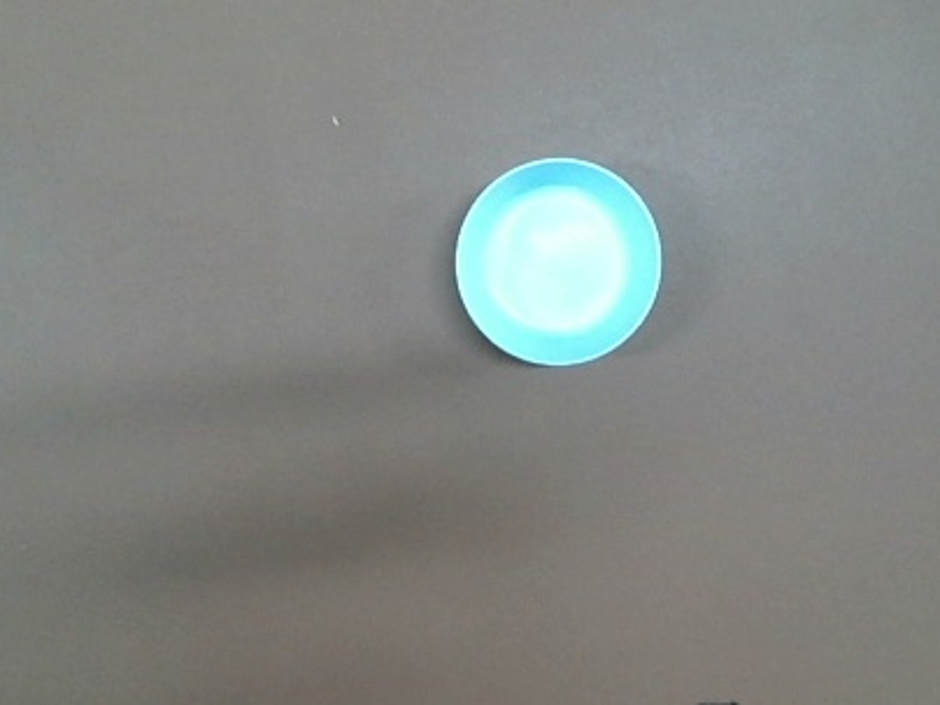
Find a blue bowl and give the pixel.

x=557, y=261

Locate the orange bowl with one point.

I don't see the orange bowl anywhere in the frame.

